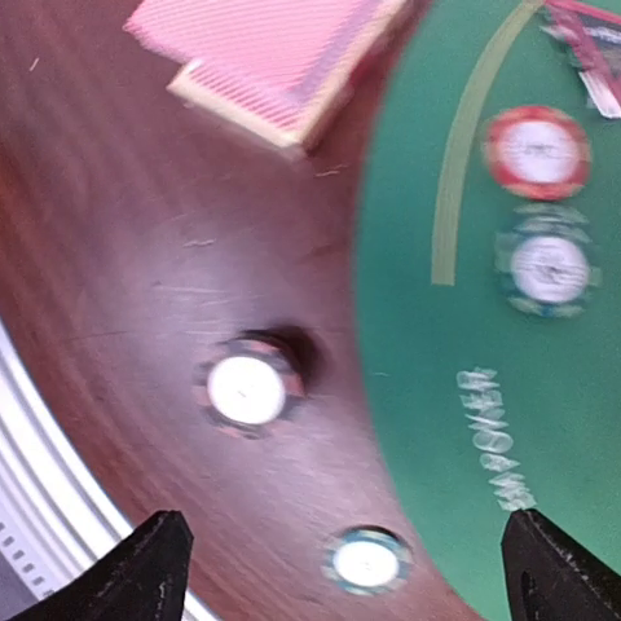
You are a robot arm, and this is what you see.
finger alignment to the green chip at 366,563	1.1cm right, then 9.7cm down.
